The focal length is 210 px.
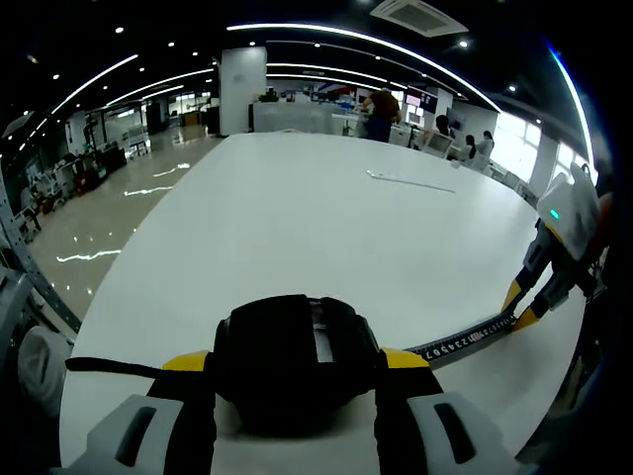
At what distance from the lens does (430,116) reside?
8.817 feet

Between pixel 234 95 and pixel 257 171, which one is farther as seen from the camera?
pixel 234 95

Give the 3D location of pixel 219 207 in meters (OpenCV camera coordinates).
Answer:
(-0.135, -0.068, 0.309)

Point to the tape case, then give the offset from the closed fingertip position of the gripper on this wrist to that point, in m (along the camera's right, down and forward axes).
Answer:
[298, 337], offset (-0.006, -0.028, -0.046)

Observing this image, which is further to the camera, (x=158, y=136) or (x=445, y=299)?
(x=158, y=136)

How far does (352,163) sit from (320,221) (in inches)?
13.38

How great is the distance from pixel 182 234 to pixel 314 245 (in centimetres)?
17.8

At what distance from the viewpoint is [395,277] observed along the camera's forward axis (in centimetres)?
21.9

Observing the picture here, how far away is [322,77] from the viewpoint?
176.29 inches

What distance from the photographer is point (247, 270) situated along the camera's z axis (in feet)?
0.70

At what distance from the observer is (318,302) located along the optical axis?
0.279 ft

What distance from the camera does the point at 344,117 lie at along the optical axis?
276.4 centimetres

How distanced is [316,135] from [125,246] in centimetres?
92.0

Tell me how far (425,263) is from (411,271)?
32 millimetres

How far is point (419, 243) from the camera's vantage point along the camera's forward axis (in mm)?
273

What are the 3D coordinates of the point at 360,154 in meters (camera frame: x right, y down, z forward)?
(0.191, -0.325, 0.645)

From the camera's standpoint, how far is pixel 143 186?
7.650 feet

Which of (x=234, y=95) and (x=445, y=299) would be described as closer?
(x=445, y=299)
